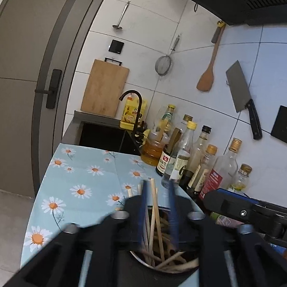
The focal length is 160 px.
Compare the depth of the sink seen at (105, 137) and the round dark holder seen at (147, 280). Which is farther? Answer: sink
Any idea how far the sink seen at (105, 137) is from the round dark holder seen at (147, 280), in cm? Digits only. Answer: 102.5
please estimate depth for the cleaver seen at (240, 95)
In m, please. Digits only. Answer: 0.436
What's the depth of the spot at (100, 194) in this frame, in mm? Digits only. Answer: 425
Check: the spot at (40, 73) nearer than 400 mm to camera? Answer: no
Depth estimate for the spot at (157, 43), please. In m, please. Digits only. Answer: 1.004
